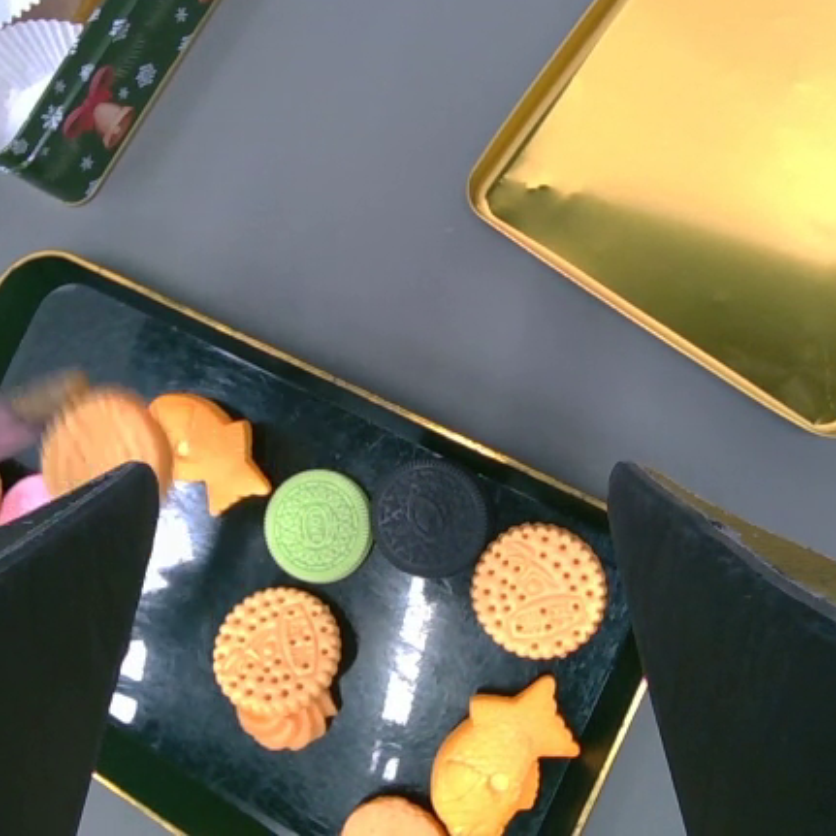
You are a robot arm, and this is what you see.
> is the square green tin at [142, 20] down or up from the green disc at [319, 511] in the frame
up
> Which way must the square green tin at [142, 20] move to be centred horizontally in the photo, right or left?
right
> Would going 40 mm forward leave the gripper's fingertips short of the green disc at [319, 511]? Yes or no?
yes
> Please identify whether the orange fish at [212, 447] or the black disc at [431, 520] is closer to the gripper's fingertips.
black disc
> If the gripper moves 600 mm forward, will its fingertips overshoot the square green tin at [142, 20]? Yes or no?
yes
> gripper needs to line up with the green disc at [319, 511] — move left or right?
left
